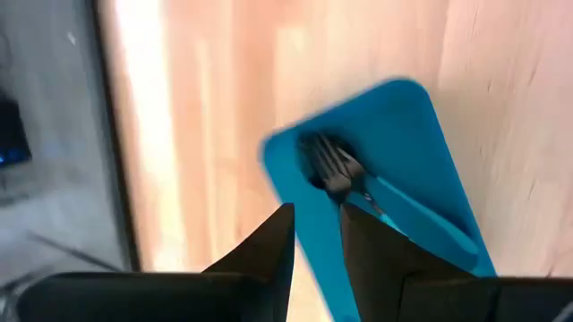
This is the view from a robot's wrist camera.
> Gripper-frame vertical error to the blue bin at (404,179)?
down: 3.9 cm
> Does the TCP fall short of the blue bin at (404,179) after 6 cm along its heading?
yes
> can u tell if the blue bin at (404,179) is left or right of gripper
right
